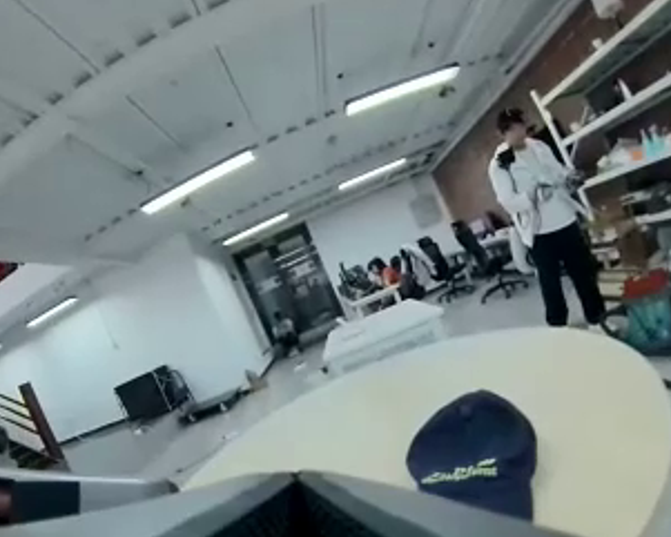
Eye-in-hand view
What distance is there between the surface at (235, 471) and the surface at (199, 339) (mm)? approx 4420 mm
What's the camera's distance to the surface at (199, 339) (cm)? Depth: 468.3 cm.
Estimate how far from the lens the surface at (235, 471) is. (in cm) I'd say 68.3 cm.
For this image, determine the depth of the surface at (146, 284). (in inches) The camera is 181.5 in from the surface at (146, 284).
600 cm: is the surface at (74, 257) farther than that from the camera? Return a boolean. false
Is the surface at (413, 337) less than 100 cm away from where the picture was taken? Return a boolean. false
